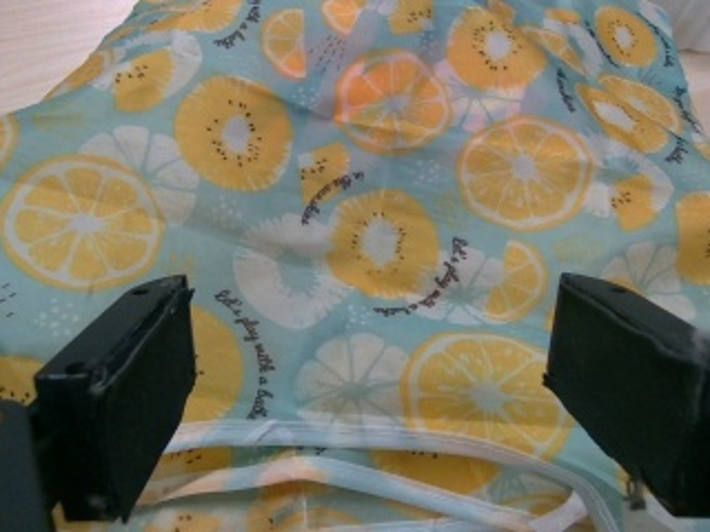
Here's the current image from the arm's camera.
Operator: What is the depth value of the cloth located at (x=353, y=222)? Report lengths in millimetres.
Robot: 219
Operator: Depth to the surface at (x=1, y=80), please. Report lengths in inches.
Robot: 10.6
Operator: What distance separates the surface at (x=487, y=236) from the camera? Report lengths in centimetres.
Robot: 22.5
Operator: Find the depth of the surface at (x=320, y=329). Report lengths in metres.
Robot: 0.199
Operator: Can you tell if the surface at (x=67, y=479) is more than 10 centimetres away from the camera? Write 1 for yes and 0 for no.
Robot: 0
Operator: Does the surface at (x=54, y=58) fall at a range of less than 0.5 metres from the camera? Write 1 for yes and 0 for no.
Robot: 1
